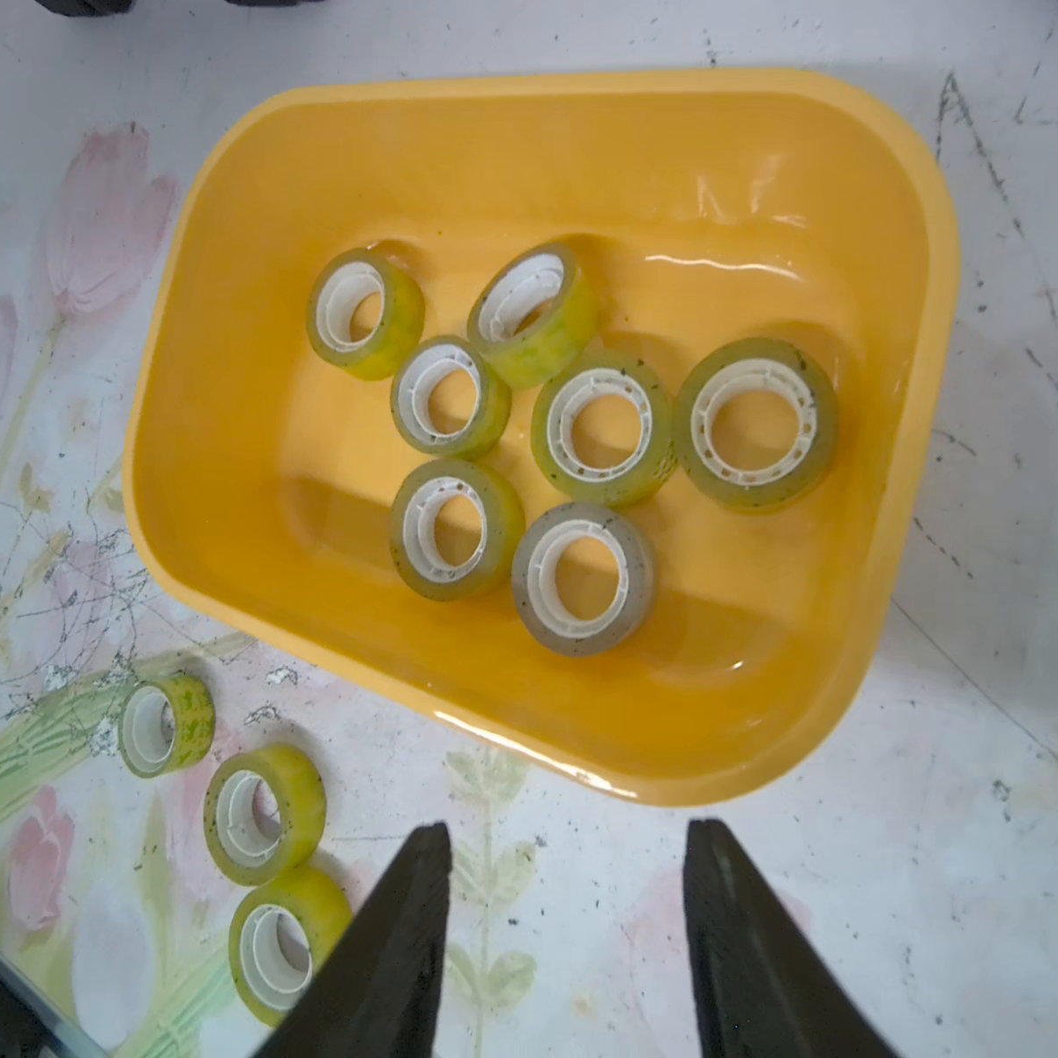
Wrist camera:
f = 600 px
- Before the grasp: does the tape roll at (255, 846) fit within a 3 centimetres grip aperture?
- no
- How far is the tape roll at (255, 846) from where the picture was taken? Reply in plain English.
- Depth: 24.7 centimetres.
